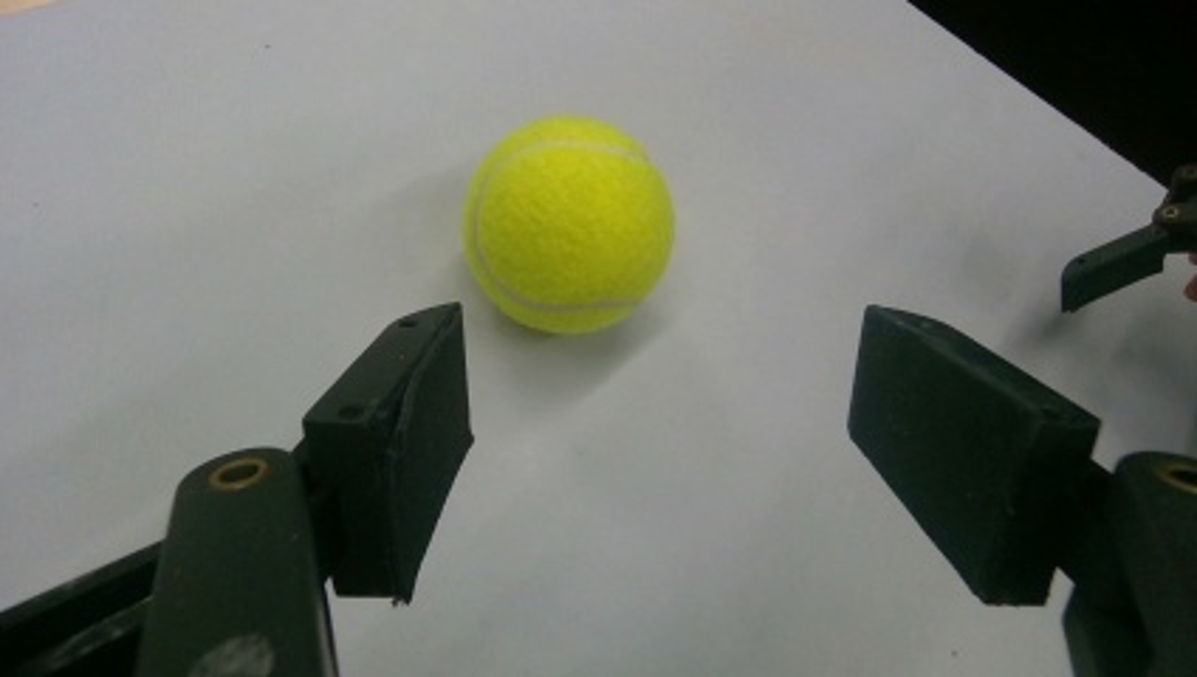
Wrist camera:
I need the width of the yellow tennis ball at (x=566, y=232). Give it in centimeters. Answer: 6.2 cm
